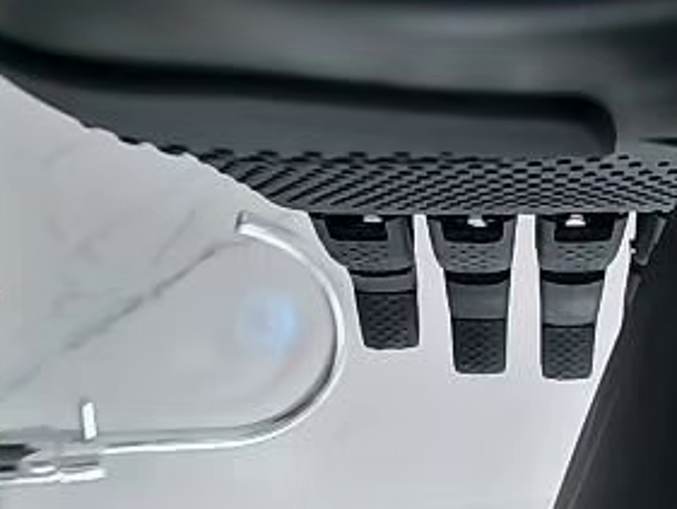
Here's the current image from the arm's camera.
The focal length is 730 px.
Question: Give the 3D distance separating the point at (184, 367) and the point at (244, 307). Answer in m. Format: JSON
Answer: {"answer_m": 0.082}

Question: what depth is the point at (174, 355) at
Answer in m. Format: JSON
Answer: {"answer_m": 0.785}

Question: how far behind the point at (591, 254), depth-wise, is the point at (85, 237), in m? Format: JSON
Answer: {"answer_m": 0.619}

